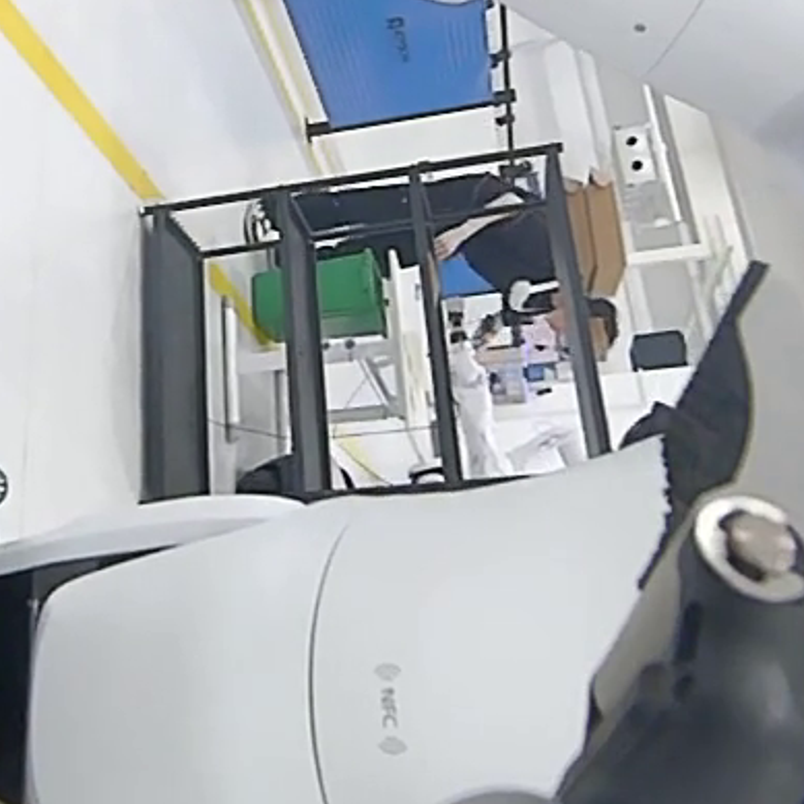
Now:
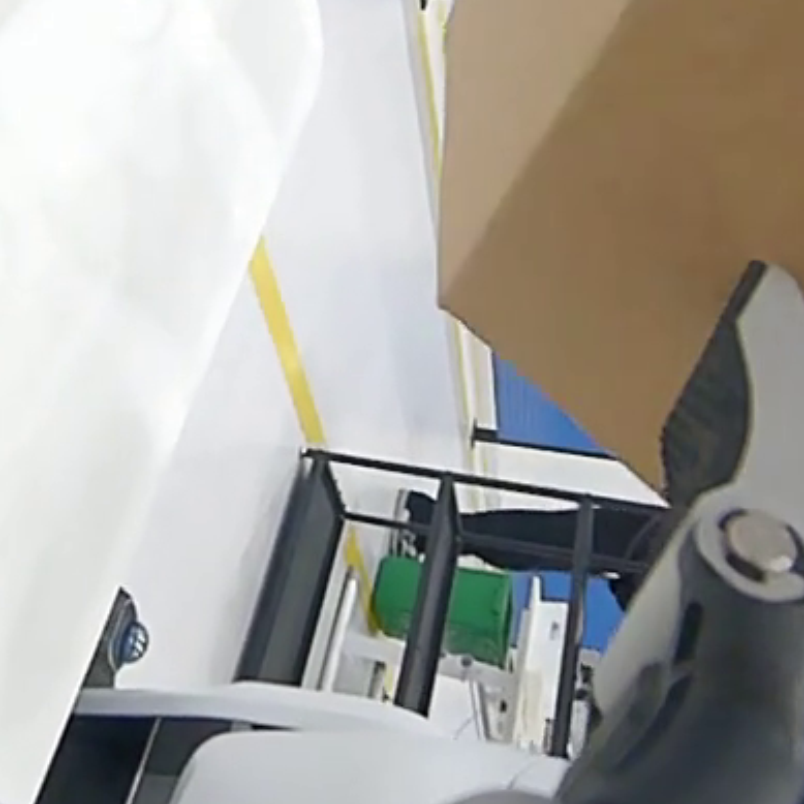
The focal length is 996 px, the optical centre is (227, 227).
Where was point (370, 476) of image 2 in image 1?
[215, 212]
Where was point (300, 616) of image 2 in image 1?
[187, 359]
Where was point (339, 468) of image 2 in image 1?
[182, 214]
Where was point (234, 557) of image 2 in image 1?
[103, 331]
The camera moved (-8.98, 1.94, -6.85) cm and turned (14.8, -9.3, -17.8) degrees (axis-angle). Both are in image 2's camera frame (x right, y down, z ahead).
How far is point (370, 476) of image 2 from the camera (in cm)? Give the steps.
In image 1: (215, 212)
Lens distortion: small
Corrected for the turn = (215, 212) rotated by (-14.8, 9.3, 17.8) degrees = (342, 494)
Disparity in x = 342 - 370 = -28 px
Pixels from centre = 342 - 227 = 115 px
Depth = (focal length · move right - pixels from centre · move ahead) / disparity = (996 · (-8.98) - 115 · (-6.85)) / (-28) = (-8944.08 - (-787.75)) / (-28) = -8156.33 / (-28) = 291.3 cm
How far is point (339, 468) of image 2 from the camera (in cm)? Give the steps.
In image 1: (182, 214)
Lens distortion: small
Corrected for the turn = (182, 214) rotated by (-14.8, 9.3, 17.8) degrees = (309, 485)
Disparity in x = 309 - 339 = -30 px
Pixels from centre = 309 - 227 = 82 px
Depth = (focal length · move right - pixels from centre · move ahead) / disparity = (996 · (-8.98) - 82 · (-6.85)) / (-30) = (-8944.08 - (-561.7)) / (-30) = -8382.38 / (-30) = 279.4 cm
